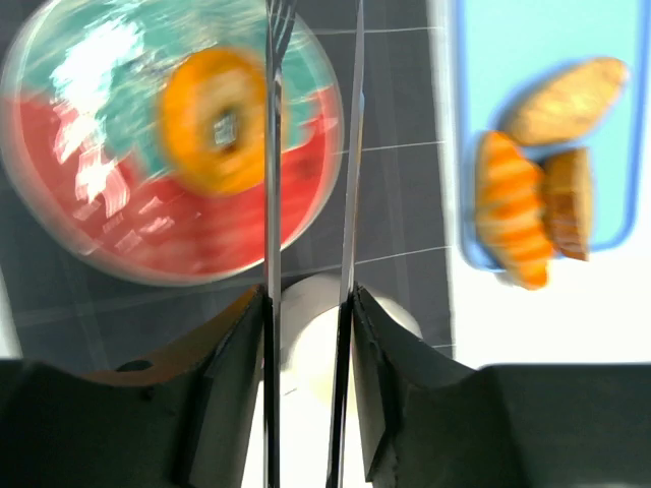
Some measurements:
Query: Which side of the orange croissant is its near side to the gripper, right or left, as the camera sees it?
Result: left
Query: With col = int(2 * x / width), which index would the blue tray near (514, 43) get, column 1 or column 0?
Result: column 1
Query: For the orange croissant to come late in a sideways sweep across the picture, which side should the sweep start on, right or left?
Result: left
